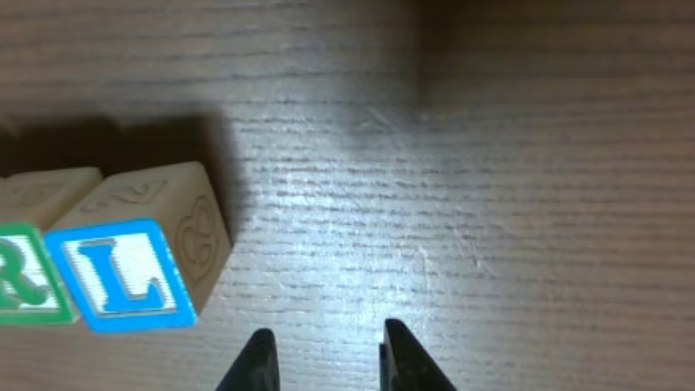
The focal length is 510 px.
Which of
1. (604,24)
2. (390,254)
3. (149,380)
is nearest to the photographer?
(604,24)

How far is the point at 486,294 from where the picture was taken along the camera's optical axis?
5.70 inches

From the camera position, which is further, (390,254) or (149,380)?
(149,380)

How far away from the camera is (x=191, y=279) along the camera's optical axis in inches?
4.71

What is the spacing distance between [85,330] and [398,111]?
12.8 centimetres

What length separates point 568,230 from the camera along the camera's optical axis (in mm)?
133

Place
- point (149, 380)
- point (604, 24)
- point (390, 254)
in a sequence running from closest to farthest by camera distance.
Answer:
1. point (604, 24)
2. point (390, 254)
3. point (149, 380)

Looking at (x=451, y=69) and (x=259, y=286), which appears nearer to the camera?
(x=451, y=69)

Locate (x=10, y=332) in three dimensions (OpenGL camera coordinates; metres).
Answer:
(-0.118, -0.048, -0.171)

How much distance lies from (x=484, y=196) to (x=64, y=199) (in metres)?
0.106

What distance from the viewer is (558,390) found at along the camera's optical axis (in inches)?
6.25

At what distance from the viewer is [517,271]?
0.460ft

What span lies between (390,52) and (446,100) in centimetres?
1.8

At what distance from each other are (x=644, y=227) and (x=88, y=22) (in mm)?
146

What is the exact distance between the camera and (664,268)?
13.6 cm

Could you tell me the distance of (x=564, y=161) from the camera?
12.5cm

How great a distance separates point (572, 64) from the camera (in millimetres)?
114

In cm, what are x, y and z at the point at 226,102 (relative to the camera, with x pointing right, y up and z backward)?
(-3.0, 2.3, -12.5)

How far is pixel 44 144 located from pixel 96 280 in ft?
0.152

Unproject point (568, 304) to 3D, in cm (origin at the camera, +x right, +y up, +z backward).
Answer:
(6.1, -3.0, -14.4)

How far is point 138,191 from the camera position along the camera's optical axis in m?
0.123

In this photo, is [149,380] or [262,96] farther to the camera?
[149,380]

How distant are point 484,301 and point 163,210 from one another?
0.296 ft
